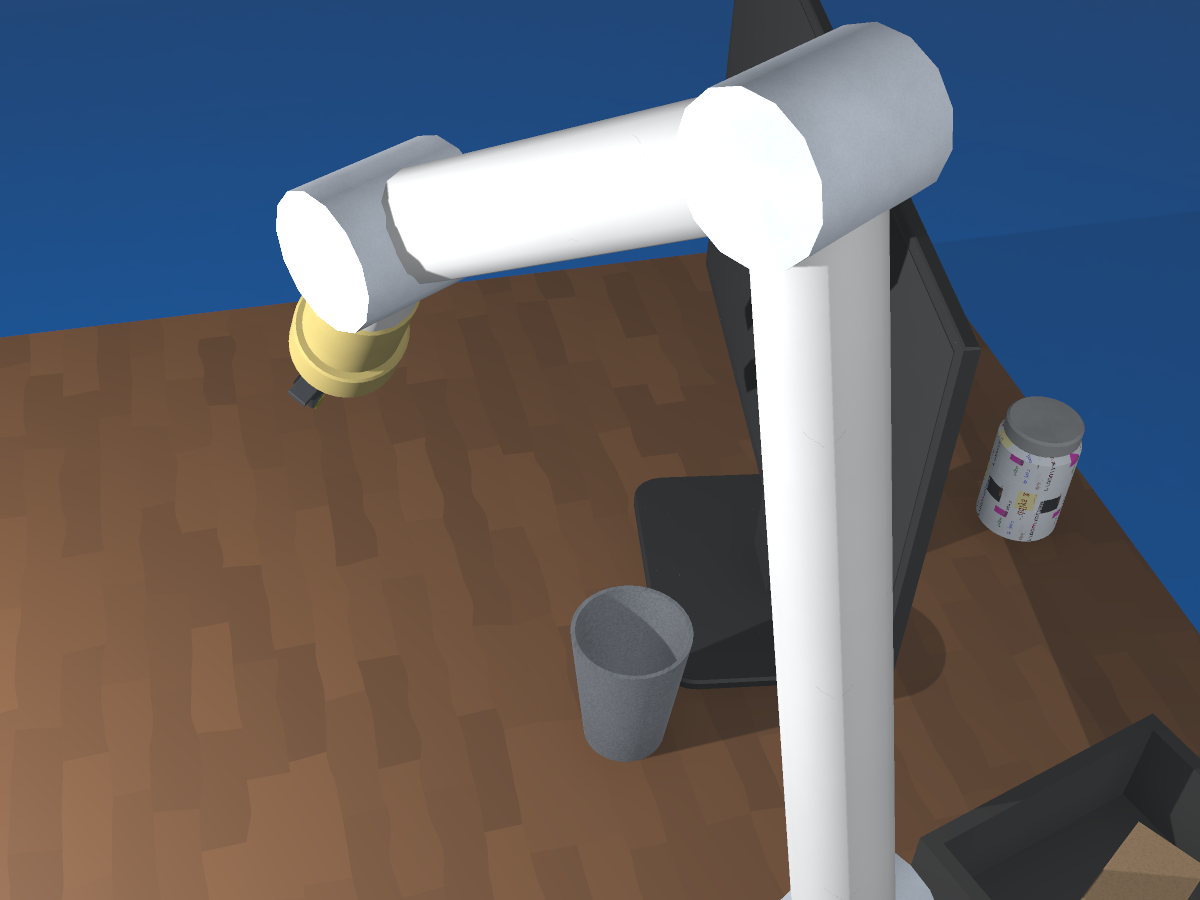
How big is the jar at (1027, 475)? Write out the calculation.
Actual size ≈ 11.9 cm
Opposite edges: (1007, 538), (1053, 399)
Size in pixels = √((1053 - 1007)² + (538 - 399)²) = 146 px
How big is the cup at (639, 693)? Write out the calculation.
Actual size ≈ 12.1 cm
Opposite edges: (625, 586), (648, 755)
Size in pixels = √((648 - 625)² + (755 - 586)²) = 171 px
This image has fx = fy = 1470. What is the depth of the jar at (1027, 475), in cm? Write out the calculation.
Depth = focal length · actual size / size in pixels = 1470 · 11.9 / 146 = 119.8 cm
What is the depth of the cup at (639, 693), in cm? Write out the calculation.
Depth = focal length · actual size / size in pixels = 1470 · 12.1 / 171 = 104.0 cm
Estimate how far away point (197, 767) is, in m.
1.006
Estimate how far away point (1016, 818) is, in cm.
93.7
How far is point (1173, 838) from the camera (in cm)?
98.5
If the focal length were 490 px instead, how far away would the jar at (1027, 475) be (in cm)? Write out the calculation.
Depth = focal length · actual size / size in pixels = 490 · 11.9 / 146 = 39.9 cm
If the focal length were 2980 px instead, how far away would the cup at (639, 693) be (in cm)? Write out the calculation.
Depth = focal length · actual size / size in pixels = 2980 · 12.1 / 171 = 210.9 cm
